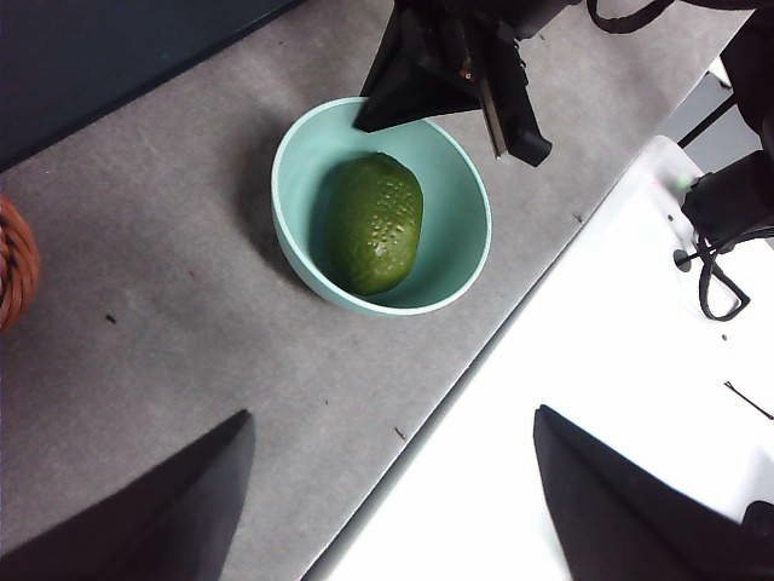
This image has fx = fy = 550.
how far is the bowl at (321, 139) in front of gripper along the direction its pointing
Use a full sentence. In the pointing direction, the distance still to close between the jaws and the bowl at (321, 139) is 19.8 cm.
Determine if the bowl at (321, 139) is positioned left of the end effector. yes
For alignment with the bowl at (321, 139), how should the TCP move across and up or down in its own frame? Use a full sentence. The sideways and vertical offset from the gripper's axis to the bowl at (321, 139) is 4.1 cm left and 4.4 cm up.
